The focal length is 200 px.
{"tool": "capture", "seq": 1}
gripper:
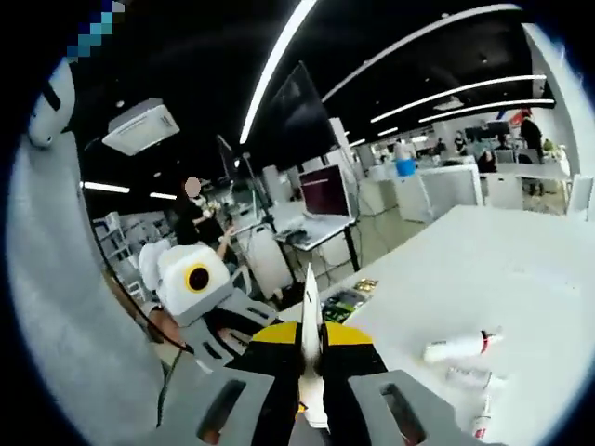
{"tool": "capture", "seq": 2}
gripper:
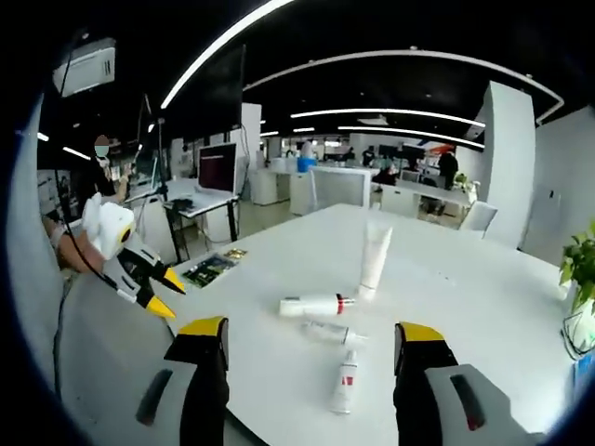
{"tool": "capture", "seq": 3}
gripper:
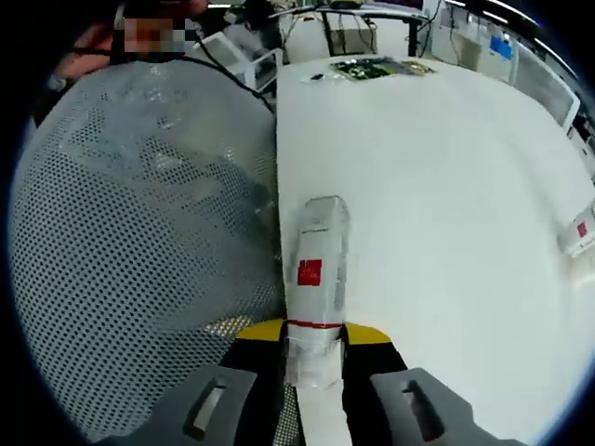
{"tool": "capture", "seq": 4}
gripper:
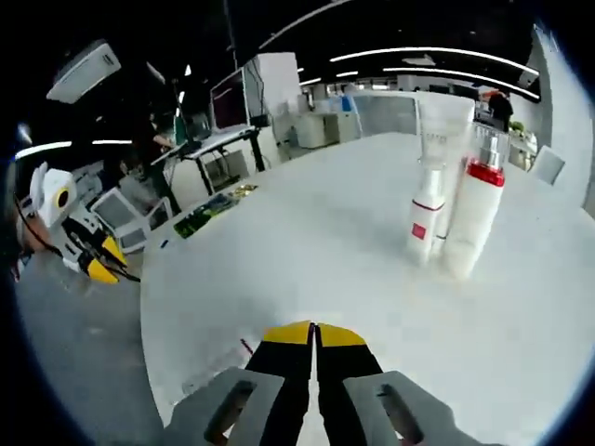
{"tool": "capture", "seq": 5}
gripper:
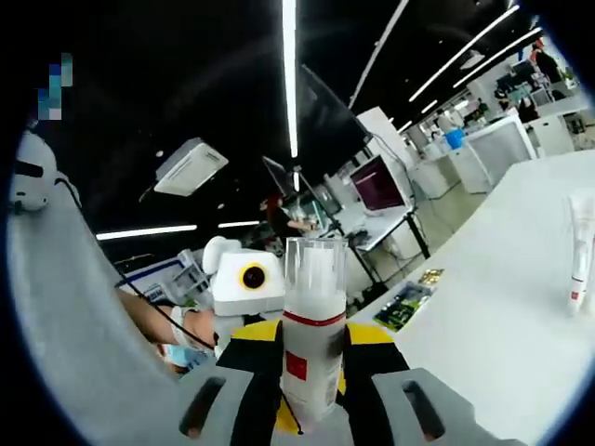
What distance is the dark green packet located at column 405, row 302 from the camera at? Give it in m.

0.4

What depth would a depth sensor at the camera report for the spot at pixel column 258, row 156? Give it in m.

3.6

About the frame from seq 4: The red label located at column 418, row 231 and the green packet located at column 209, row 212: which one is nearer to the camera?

red label

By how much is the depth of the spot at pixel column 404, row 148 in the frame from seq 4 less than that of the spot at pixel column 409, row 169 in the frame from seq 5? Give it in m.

2.8

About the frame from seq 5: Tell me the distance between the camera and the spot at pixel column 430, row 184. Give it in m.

3.1

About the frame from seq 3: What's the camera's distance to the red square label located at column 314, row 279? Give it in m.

0.1

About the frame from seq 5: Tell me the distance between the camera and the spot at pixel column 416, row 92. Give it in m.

3.7

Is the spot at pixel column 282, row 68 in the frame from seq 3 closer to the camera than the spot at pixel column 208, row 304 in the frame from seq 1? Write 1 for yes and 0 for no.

0

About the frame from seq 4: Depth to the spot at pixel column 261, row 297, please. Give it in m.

0.2

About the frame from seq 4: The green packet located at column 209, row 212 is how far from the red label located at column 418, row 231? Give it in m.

0.4

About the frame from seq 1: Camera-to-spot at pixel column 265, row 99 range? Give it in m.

2.8

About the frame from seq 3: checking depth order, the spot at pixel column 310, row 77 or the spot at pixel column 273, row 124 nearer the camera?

spot at pixel column 273, row 124

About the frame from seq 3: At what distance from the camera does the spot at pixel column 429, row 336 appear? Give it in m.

0.1

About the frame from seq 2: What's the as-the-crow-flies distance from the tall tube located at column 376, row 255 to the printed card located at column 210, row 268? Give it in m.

0.5

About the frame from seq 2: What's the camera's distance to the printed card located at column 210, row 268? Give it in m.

0.5

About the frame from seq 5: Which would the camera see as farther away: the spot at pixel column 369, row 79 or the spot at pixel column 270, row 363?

spot at pixel column 369, row 79

